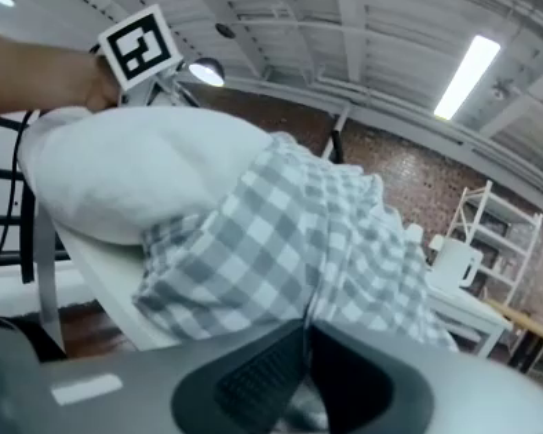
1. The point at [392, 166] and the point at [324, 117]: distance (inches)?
53.0
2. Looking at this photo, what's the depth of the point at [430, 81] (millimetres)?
1899
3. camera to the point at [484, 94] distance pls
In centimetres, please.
145.6
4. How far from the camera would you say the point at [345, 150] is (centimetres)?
298.0
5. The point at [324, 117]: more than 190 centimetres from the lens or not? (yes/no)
yes
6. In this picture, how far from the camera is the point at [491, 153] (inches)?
73.0
